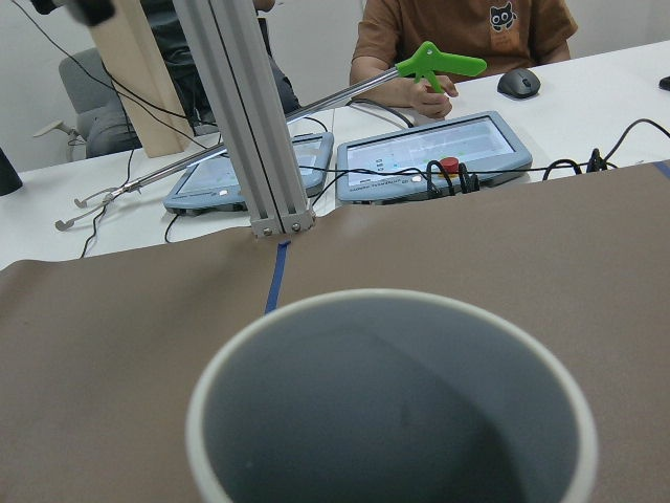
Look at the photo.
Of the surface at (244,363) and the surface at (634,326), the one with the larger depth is the surface at (634,326).
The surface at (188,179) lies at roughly 93.4 cm from the camera.
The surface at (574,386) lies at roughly 12.3 cm from the camera.
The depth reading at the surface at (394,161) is 81.1 cm.
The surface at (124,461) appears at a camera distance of 34.2 cm.
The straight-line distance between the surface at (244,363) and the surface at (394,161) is 70.1 cm.
